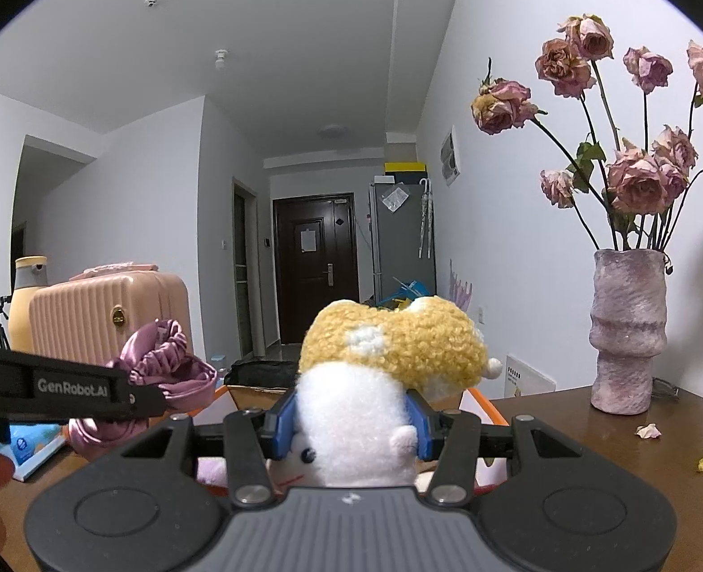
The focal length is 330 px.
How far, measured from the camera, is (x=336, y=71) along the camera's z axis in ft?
7.914

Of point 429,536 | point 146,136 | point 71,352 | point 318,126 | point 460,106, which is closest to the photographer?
point 429,536

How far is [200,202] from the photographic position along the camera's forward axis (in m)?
2.572

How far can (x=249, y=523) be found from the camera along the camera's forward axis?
43 millimetres

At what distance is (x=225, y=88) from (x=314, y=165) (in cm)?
211.4

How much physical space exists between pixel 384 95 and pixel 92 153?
301.9 centimetres

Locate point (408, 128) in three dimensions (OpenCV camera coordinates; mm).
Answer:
(611, -1736, 3337)

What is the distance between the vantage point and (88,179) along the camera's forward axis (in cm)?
252.6

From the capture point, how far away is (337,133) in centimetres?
376.9

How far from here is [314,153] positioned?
4.355 m

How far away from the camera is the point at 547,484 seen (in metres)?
0.049

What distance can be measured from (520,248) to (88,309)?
4.434ft

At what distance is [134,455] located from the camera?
0.062 m

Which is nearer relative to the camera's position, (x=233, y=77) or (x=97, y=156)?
(x=233, y=77)

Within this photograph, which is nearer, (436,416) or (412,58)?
(436,416)

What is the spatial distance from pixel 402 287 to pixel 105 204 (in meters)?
2.906

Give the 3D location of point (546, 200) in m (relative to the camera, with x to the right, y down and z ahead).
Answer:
(0.646, -0.300, 0.955)

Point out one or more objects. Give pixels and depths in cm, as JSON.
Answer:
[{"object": "bonnet", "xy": [168, 366], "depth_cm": 18.8}]
